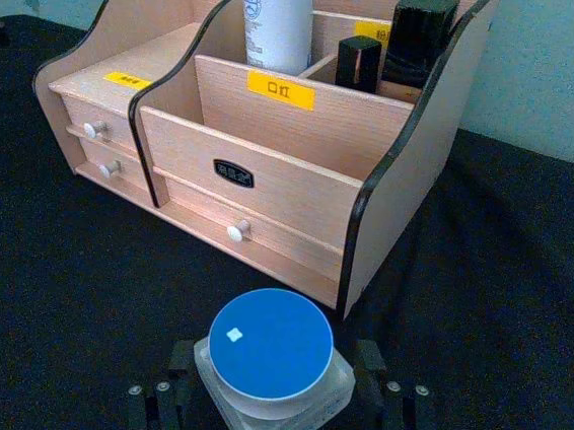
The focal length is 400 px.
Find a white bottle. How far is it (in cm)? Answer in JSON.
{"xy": [277, 8], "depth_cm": 23.7}
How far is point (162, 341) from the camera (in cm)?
23.7
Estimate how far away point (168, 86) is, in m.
0.273
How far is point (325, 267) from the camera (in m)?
0.248
